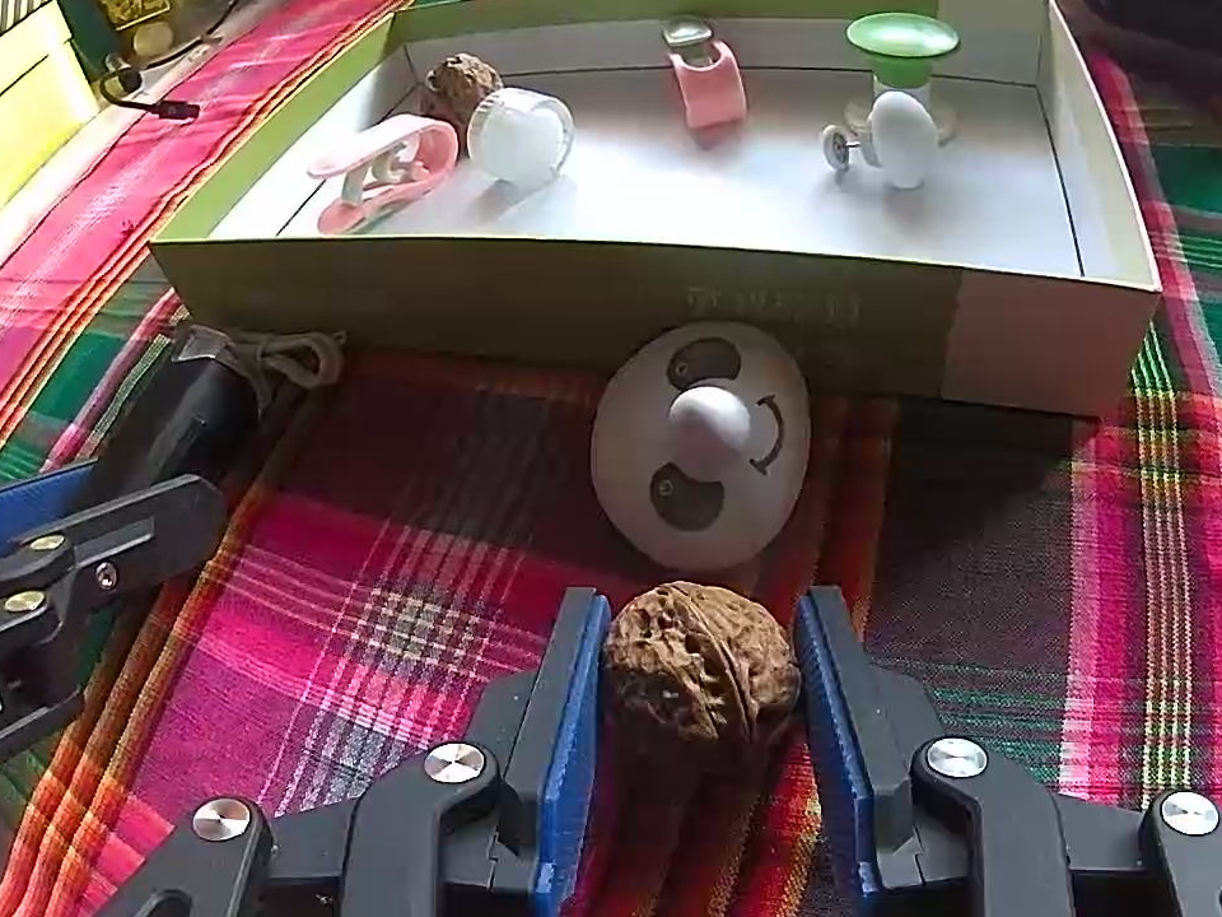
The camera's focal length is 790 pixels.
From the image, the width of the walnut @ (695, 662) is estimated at 29 mm.
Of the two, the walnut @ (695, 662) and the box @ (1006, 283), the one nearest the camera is the walnut.
